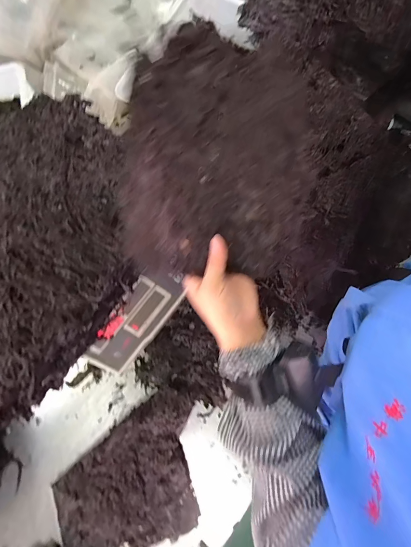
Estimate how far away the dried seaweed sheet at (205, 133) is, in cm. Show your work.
Edge pixels: (200, 20), (200, 275)
Real size ≈ 29.1 cm
Apparent size = 275 − 20 = 255 px
Focal length ≈ 280 px
Depth = focal length × real size / apparent size = 280 × 29.1 / 255 = 32.0 cm
